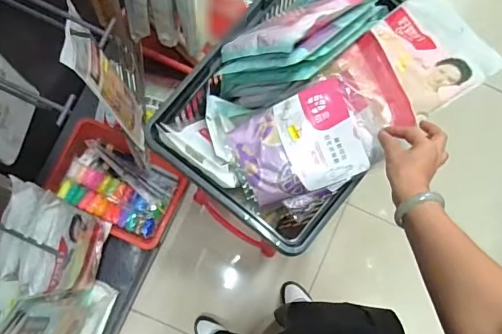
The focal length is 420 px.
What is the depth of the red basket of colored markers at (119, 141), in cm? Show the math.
Opposite edges: (63, 147), (172, 220)
Physical span: about 35.9 cm
Span in the image = sqrt((172 - 63)^2 + (220 - 147)^2) = 131 px
Depth = focal length * physical span / span in the image = 420 * 35.9 / 131 = 115.1 cm
